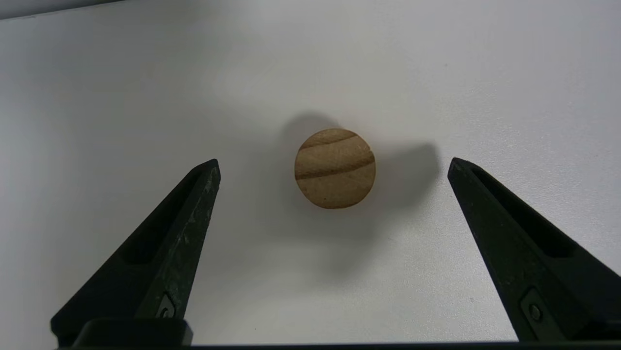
How far should the jaws open to grab the small tan wooden knob? Reply in plain English. -> Looks like 0.03 metres.
